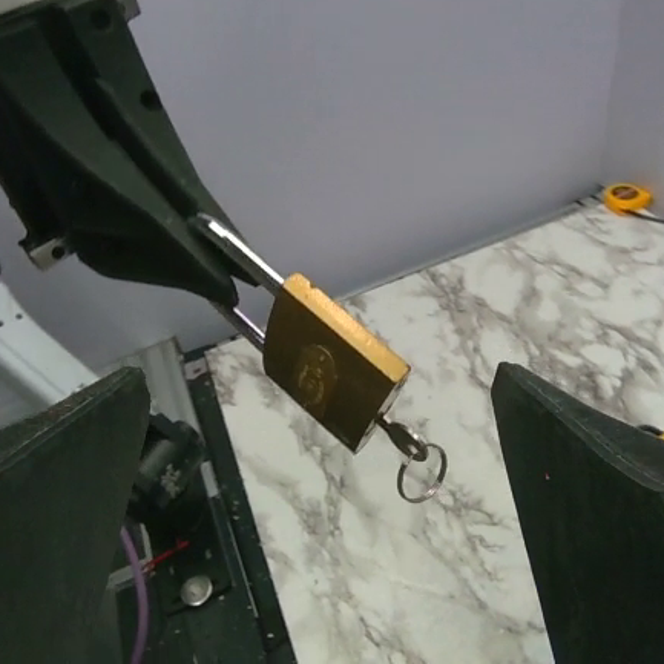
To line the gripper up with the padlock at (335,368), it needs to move 0.003 meters right.
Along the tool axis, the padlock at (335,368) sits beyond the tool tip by 0.031 meters.
